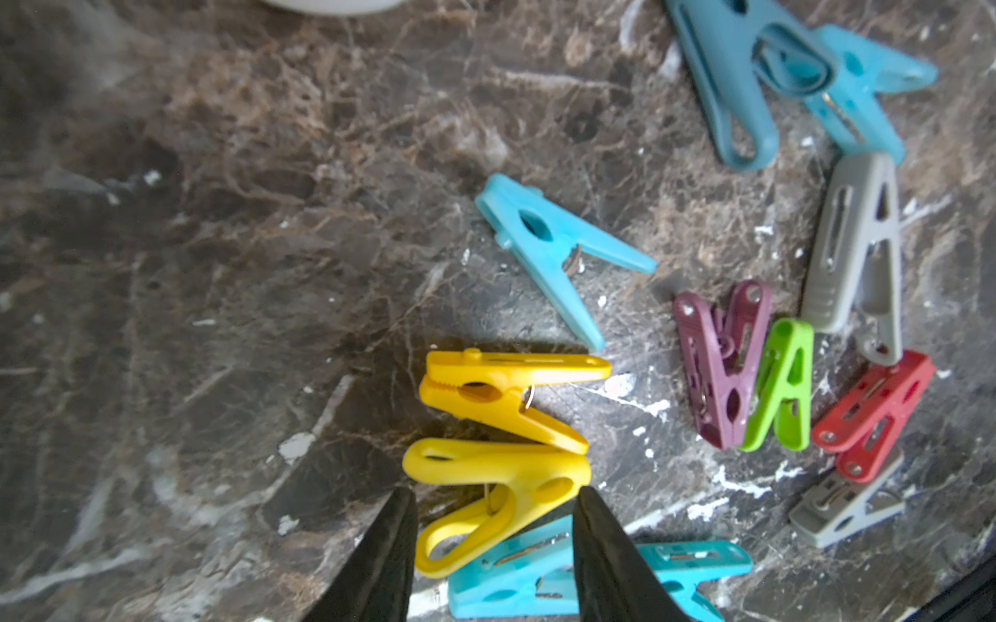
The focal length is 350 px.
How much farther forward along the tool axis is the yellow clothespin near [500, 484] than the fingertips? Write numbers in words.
One centimetre

